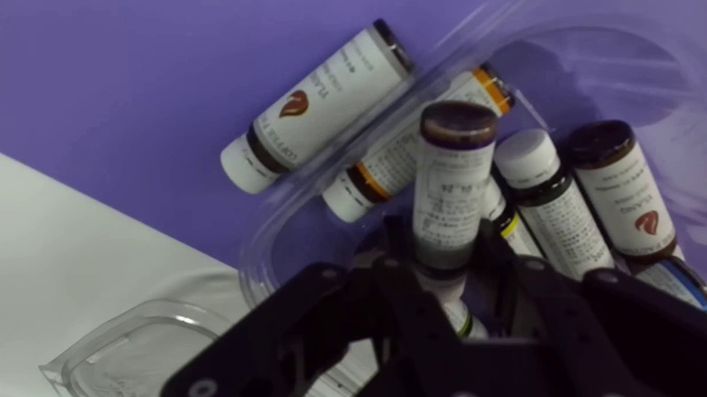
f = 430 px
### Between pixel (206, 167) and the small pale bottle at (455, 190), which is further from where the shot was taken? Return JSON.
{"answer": "pixel (206, 167)"}

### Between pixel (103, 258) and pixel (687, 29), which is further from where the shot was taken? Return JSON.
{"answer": "pixel (103, 258)"}

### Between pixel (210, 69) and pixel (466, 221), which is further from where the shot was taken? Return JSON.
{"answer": "pixel (210, 69)"}

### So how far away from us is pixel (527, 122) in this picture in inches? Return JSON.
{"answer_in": 6.7}

